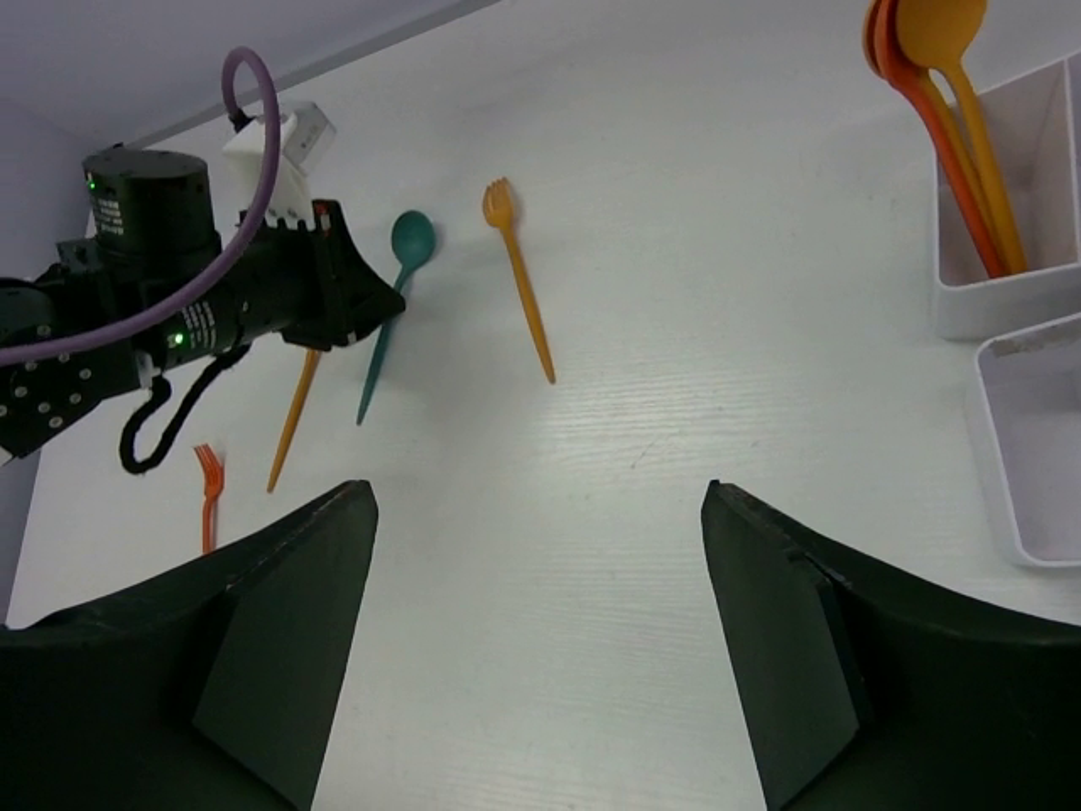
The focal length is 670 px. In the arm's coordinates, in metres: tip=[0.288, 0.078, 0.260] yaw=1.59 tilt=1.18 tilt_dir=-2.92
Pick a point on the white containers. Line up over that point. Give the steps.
White containers: pixel (1014, 279)
Spot straight below the gripper: (753, 552)
Gap right in the image ≈ 0.129 m
Gap up in the image ≈ 0.101 m
Image right, in the arm's axes = (cos(yaw), sin(yaw)) = (cos(1.59), sin(1.59)) = (-0.019, 1.000)
Image up, in the arm's axes = (-sin(yaw), cos(yaw)) = (-1.000, -0.019)
Move = gap right × image right + gap up × image up = 0.129 × (-0.019, 1.000) + 0.101 × (-1.000, -0.019) = (-0.103, 0.127) m
Target = tip + move = (0.288, 0.078) + (-0.103, 0.127) = (0.185, 0.205) m
Length of the move = √((-0.103)² + 0.127²) = 0.164 m
Lined up before moving (within 0.02 m)? 0.164 ≥ 0.02, so no
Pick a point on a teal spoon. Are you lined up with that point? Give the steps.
Teal spoon: pixel (411, 237)
Spot straight below the gripper: (753, 552)
Gap right in the image ≈ -0.240 m
Gap up in the image ≈ 0.255 m
Image right, in the arm's axes = (cos(yaw), sin(yaw)) = (cos(1.59), sin(1.59)) = (-0.019, 1.000)
Image up, in the arm's axes = (-sin(yaw), cos(yaw)) = (-1.000, -0.019)
Move = gap right × image right + gap up × image up = -0.240 × (-0.019, 1.000) + 0.255 × (-1.000, -0.019) = (-0.250, -0.245) m
Target = tip + move = (0.288, 0.078) + (-0.250, -0.245) = (0.038, -0.167) m
Length of the move = √((-0.250)² + (-0.245)²) = 0.350 m
Lined up (within 0.02 m)? 0.350 ≥ 0.02, so no
